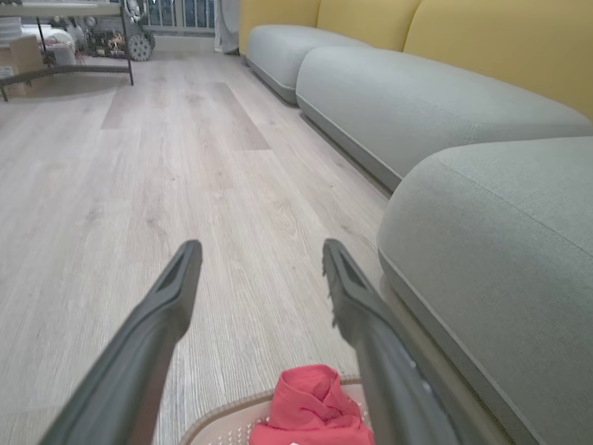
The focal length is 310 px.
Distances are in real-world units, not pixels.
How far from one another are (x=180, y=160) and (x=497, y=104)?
1043mm

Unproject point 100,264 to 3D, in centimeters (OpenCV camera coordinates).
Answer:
(-46.5, 10.1, 69.2)

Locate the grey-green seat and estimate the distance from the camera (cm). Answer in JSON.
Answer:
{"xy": [547, 259], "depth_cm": 39.3}

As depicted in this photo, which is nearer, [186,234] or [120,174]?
[186,234]

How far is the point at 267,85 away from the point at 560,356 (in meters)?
2.201

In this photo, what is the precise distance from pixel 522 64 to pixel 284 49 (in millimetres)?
1182

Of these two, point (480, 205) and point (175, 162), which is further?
point (175, 162)

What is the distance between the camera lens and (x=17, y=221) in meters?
0.771

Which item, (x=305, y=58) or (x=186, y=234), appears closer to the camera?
(x=186, y=234)

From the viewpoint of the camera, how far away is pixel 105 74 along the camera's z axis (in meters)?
2.065

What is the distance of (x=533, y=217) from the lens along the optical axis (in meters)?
0.421

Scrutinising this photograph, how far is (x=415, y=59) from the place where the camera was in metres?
1.376

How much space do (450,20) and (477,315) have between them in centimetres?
151.7

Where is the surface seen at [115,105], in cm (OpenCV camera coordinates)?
(-98.2, -63.6, 155.9)

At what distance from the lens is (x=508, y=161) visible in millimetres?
527

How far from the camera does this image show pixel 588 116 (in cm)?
100.3

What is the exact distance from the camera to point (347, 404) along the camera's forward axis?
39.2cm

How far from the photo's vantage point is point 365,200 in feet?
3.500
